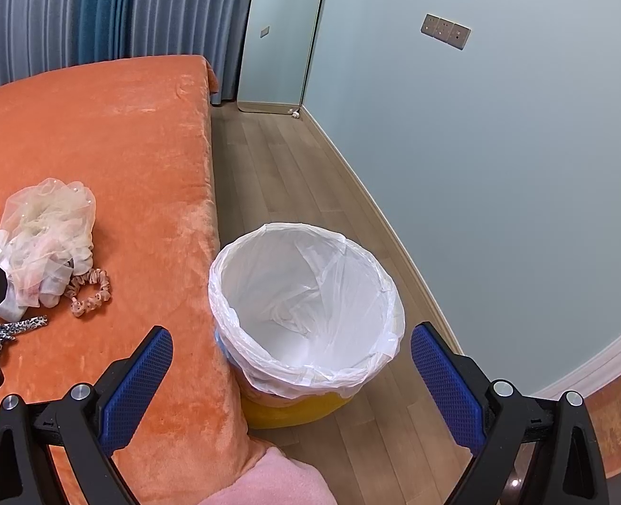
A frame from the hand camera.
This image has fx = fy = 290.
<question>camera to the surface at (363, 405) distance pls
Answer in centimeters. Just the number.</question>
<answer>78.7</answer>
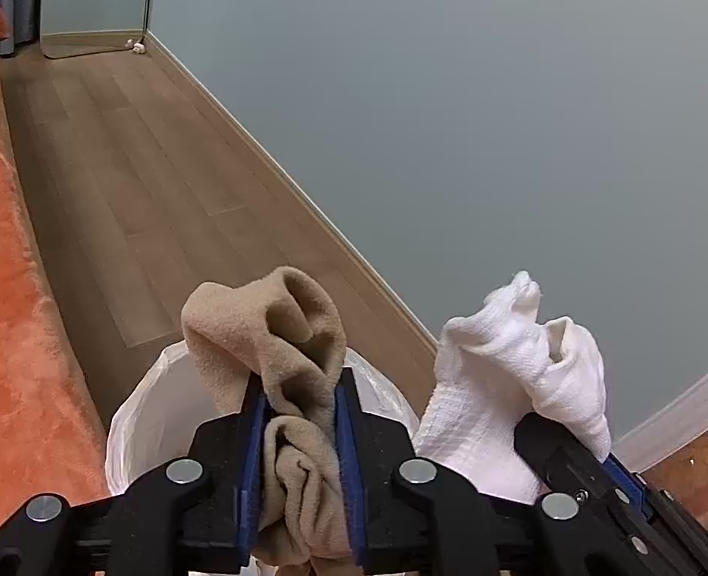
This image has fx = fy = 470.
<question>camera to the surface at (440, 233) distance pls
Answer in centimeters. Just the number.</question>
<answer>103.0</answer>
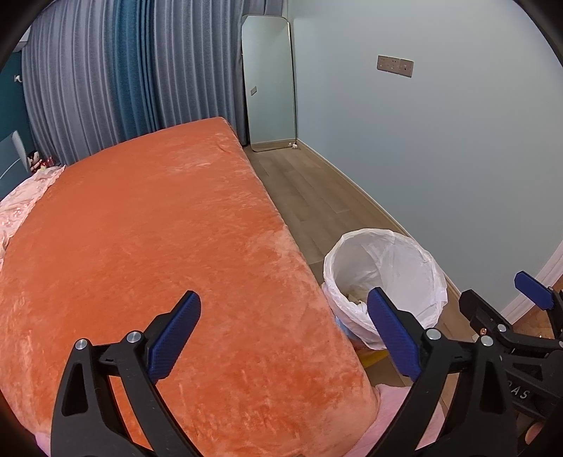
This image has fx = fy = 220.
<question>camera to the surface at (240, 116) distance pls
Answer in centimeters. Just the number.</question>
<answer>184.8</answer>
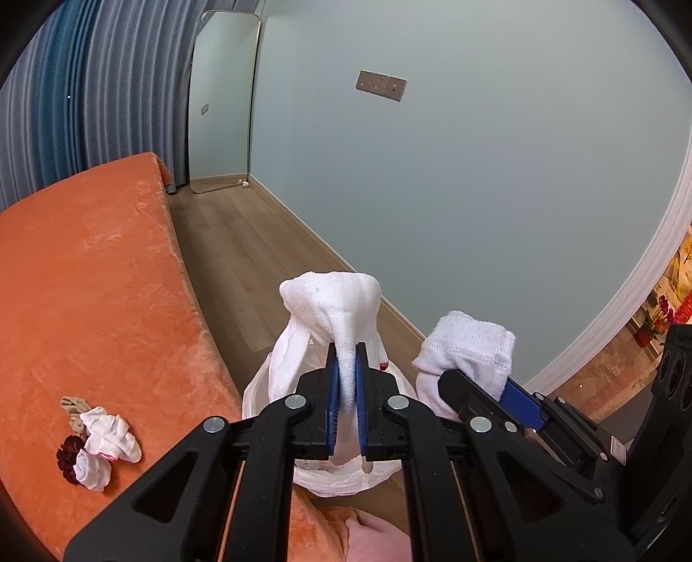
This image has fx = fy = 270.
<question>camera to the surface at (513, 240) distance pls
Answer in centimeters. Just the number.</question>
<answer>70.7</answer>
